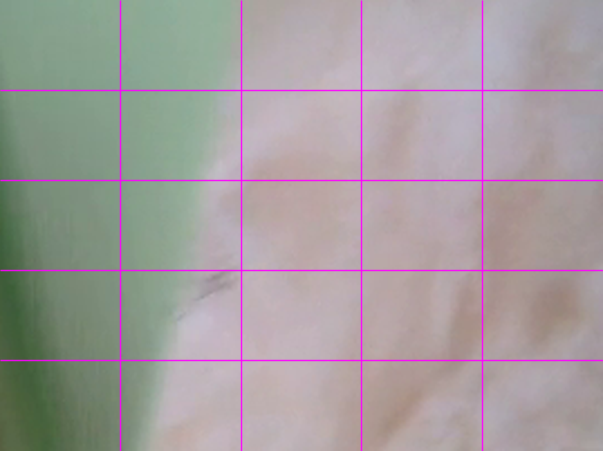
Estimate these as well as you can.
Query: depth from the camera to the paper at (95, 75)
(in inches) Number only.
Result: 3.8
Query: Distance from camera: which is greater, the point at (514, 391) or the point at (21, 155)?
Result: point at (514, 391)
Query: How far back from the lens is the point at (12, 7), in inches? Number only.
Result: 3.5
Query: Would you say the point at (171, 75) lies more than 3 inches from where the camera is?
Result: yes
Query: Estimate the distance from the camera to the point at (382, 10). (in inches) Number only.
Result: 5.2
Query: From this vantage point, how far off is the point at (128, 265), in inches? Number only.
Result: 4.2
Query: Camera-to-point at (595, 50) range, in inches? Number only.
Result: 7.5
